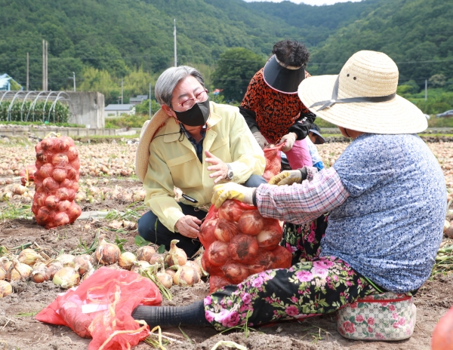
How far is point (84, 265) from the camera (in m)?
2.47
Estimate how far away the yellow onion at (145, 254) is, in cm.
267.8
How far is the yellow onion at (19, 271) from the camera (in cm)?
244.7
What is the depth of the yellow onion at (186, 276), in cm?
237.3
